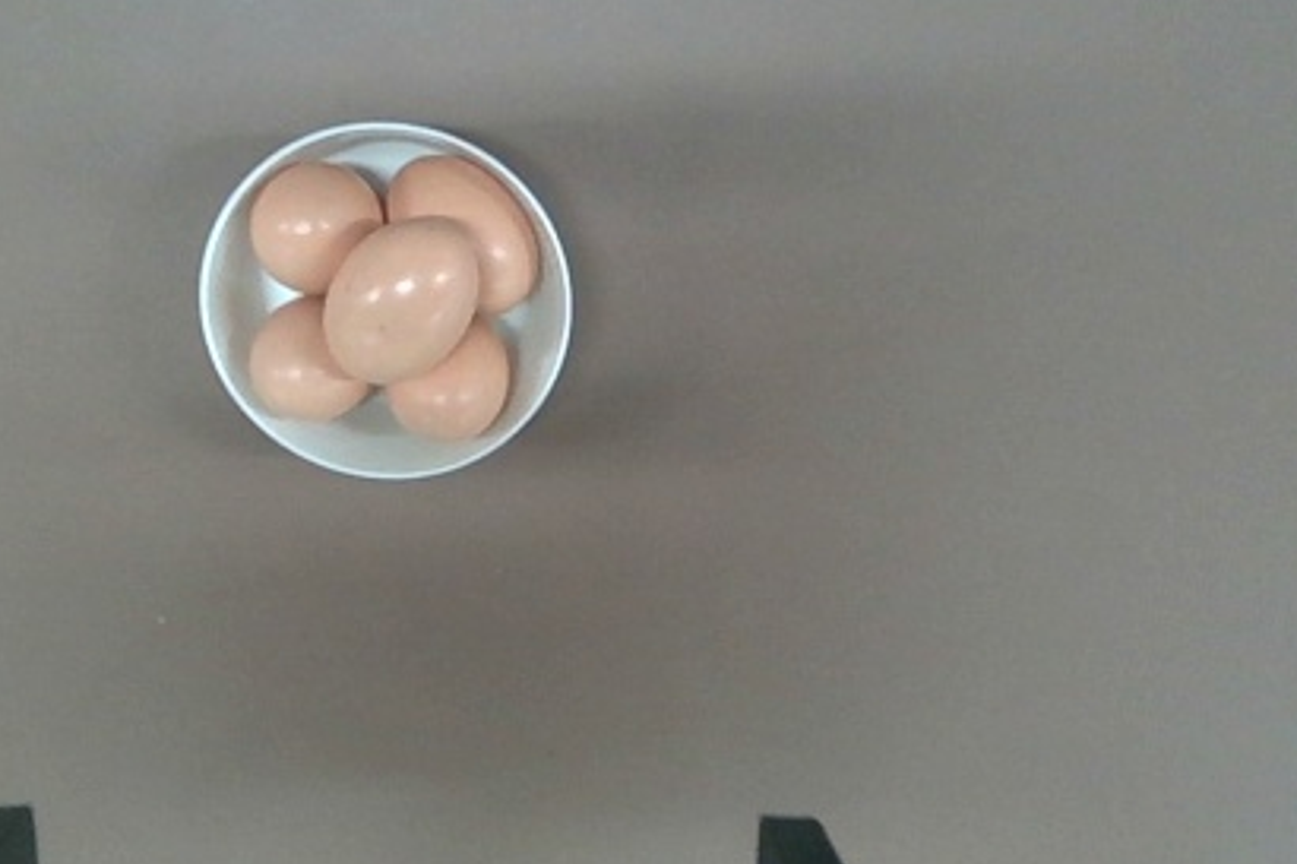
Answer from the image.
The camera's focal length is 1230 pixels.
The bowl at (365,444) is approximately 12 centimeters in width.
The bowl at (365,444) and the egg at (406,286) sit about 7 centimeters from each other.
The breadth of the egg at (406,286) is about 5 centimeters.
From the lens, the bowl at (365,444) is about 42 centimeters away.
